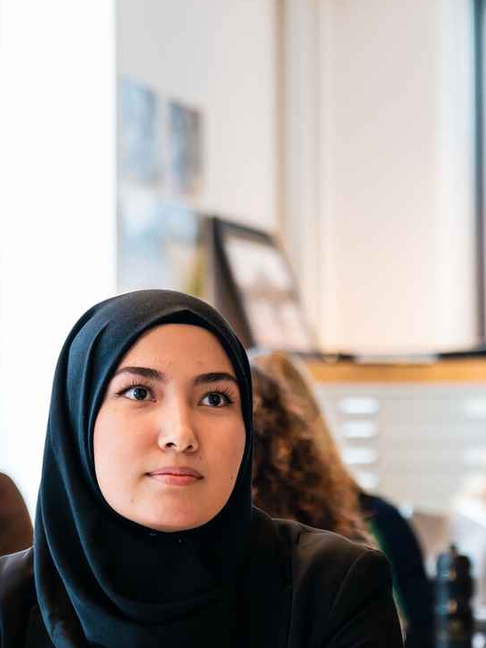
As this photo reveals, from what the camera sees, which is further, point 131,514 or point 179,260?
point 179,260

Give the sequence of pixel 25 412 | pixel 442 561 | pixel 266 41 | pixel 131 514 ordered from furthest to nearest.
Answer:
pixel 266 41 > pixel 25 412 > pixel 442 561 > pixel 131 514

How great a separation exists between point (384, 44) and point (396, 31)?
8 cm

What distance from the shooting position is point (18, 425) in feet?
24.4

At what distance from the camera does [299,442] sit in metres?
3.20

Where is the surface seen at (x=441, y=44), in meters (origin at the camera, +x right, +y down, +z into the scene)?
(0.90, -1.26, 9.31)

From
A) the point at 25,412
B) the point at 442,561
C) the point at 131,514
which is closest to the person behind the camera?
the point at 131,514

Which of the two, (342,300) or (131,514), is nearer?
(131,514)

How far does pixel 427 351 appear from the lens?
919cm

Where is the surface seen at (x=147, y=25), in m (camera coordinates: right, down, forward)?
(-0.37, -1.15, 7.87)

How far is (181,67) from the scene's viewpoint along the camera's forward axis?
8192 millimetres

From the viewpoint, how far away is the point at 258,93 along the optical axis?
29.7ft

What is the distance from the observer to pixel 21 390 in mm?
7487

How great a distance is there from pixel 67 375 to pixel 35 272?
5647mm

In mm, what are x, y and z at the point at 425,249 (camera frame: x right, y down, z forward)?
(832, -339, 9307)

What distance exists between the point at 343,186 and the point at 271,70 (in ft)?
2.10

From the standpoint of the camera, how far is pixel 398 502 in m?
8.40

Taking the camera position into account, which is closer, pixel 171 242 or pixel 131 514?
pixel 131 514

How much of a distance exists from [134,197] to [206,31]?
3.57 feet

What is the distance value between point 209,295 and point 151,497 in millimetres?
6471

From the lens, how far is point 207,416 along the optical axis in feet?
6.14

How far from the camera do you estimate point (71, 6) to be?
7.60 metres

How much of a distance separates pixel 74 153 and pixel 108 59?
37cm
